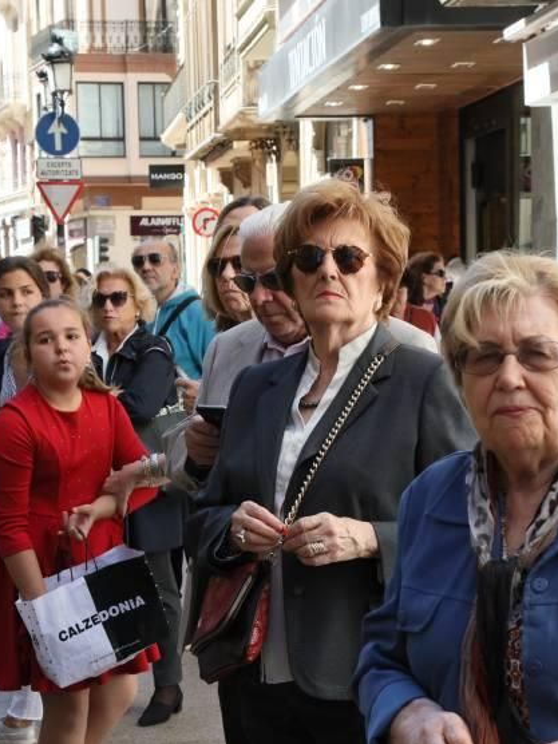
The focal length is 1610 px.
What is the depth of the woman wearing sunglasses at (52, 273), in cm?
807.0
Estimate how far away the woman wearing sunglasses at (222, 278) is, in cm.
548.4
